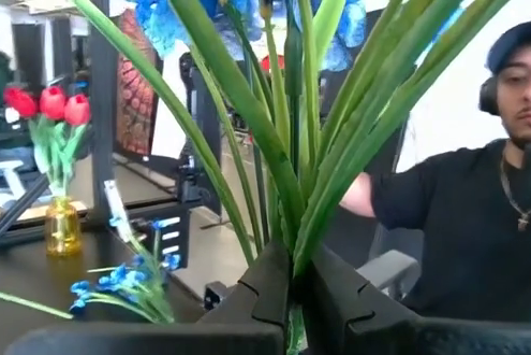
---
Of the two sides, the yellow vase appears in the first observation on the left.
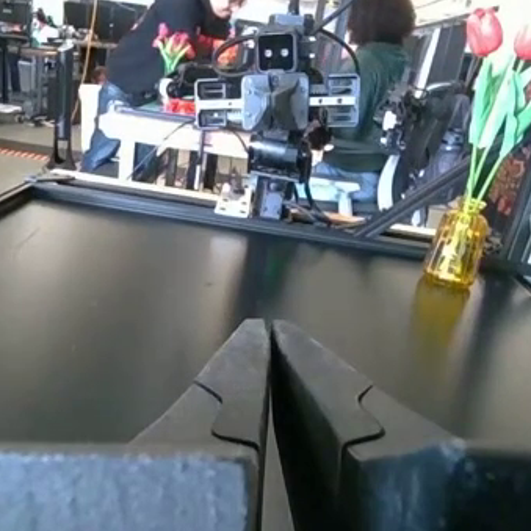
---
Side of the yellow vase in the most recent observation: right.
